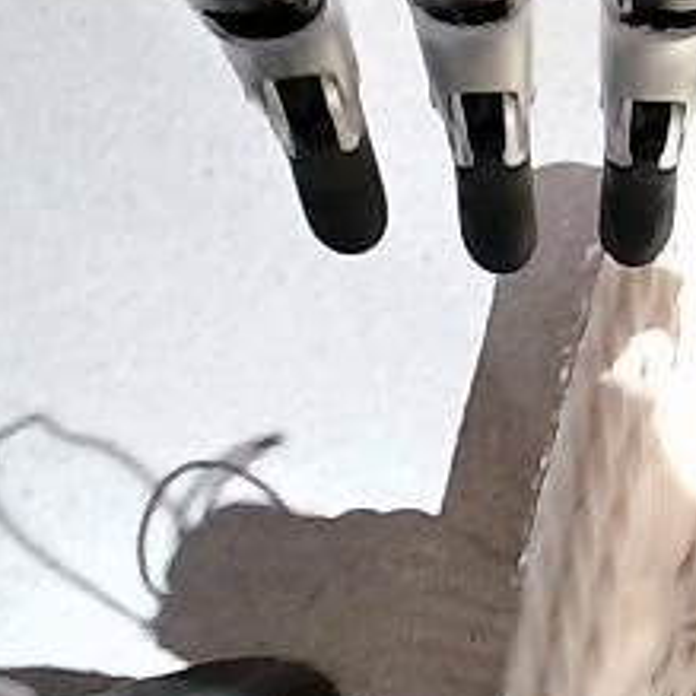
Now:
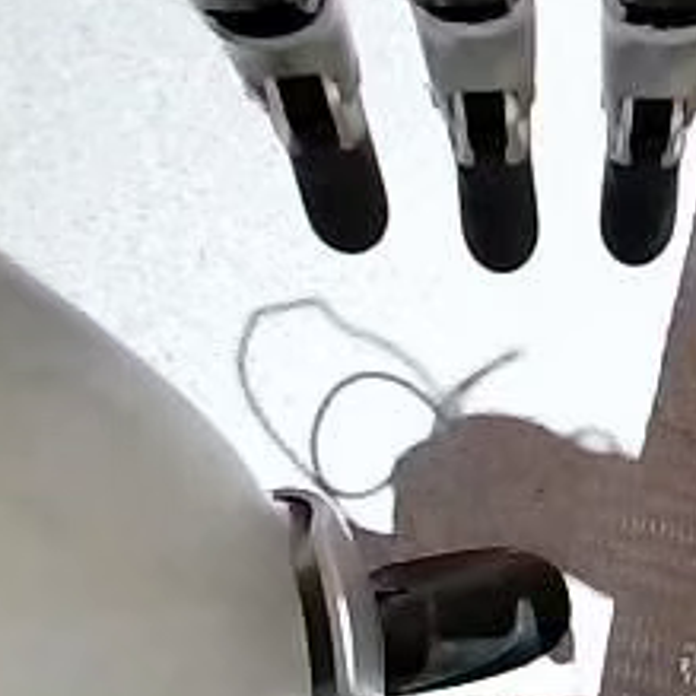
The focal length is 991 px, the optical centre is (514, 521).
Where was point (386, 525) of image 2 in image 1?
[139, 628]
